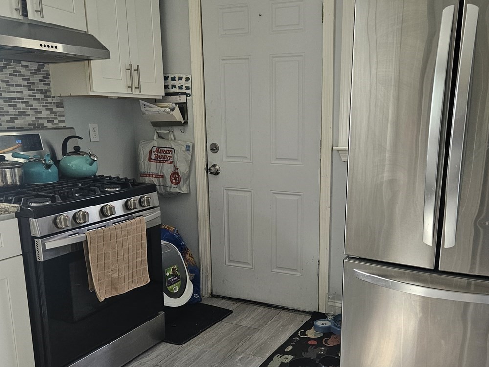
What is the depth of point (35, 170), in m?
2.462
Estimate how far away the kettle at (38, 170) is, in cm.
253.7
